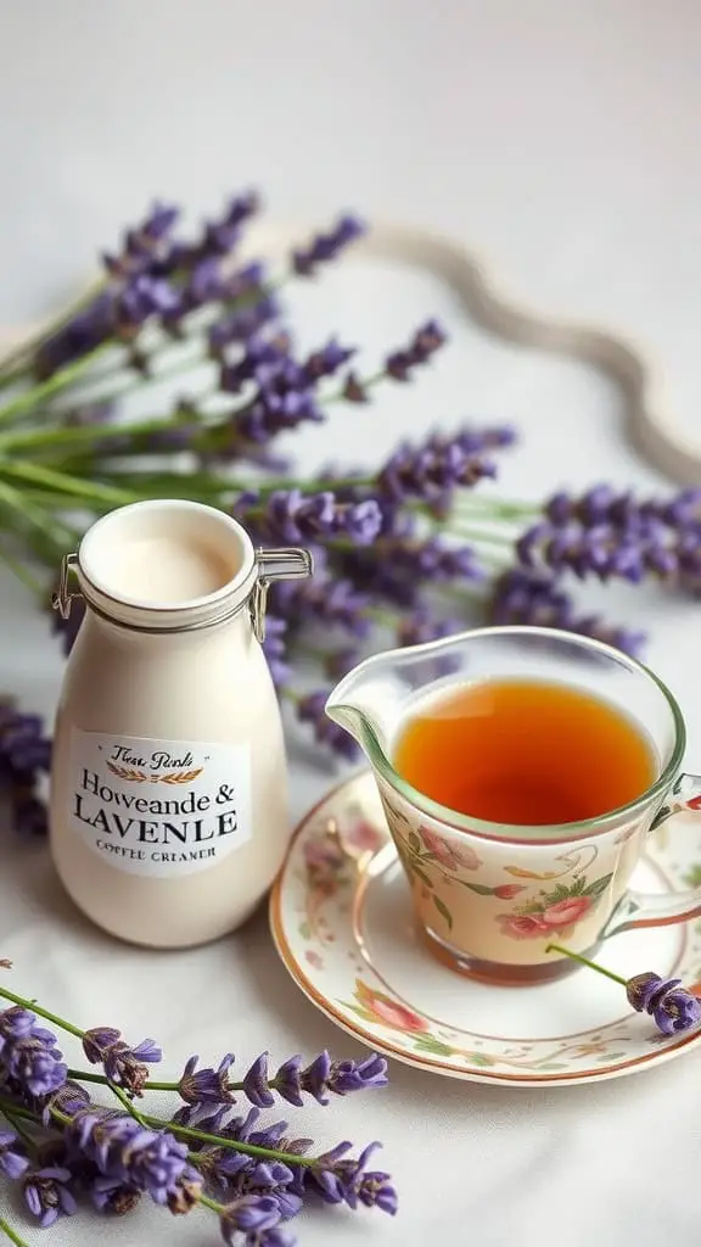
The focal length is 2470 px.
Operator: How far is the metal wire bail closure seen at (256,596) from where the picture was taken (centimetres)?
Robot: About 71.0 centimeters.
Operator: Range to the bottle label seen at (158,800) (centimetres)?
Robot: About 70.6 centimeters.
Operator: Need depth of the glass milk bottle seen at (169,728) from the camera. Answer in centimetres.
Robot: About 69.8 centimeters.
